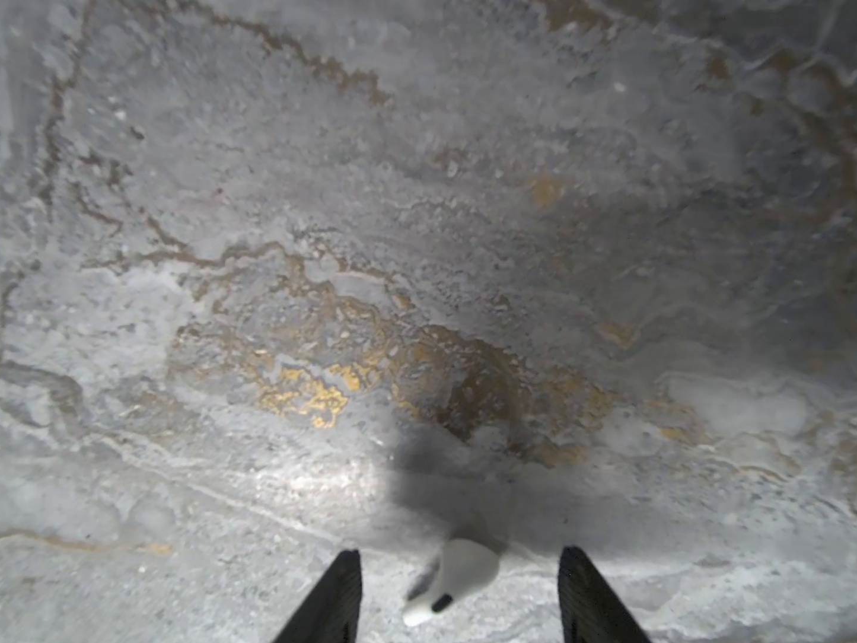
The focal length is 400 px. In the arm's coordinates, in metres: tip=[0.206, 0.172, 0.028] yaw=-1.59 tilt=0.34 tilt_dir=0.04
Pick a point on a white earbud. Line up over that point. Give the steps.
White earbud: at (470, 564)
Spot straight below the gripper: (466, 527)
Gap right in the picture: about 0.001 m
Gap up in the picture: about -0.008 m
Picture right, in the arm's axes = (cos(yaw), sin(yaw)) = (cos(-1.59), sin(-1.59)) = (-0.019, -1.000)
Picture up, in the arm's axes = (-sin(yaw), cos(yaw)) = (1.000, -0.019)
Move = gap right * picture right + gap up * picture up = 0.001 * (-0.019, -1.000) + (-0.008) * (1.000, -0.019) = (-0.008, -0.001) m
Goal = tip + move = (0.206, 0.172) + (-0.008, -0.001) = (0.198, 0.171) m
Length of the move = sqrt((-0.008)^2 + (-0.001)^2) = 0.008 m
Lined up before moving (within 0.02 m)? 0.008 < 0.02, so yes
